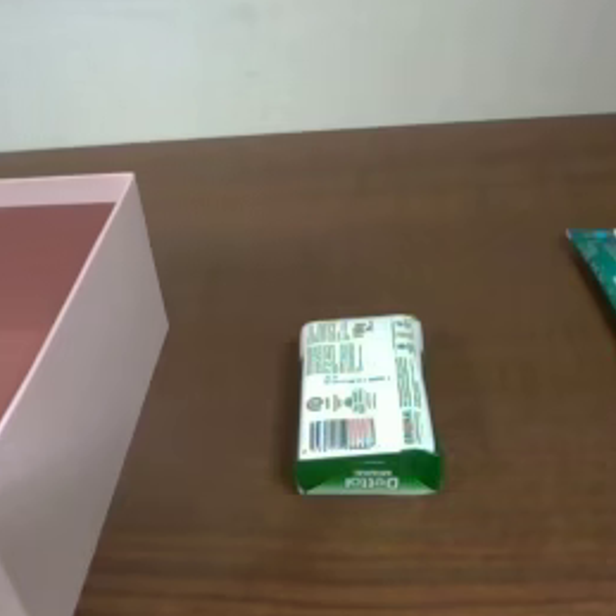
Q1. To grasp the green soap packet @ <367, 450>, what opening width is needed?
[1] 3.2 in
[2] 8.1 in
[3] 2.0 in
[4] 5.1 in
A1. [3]

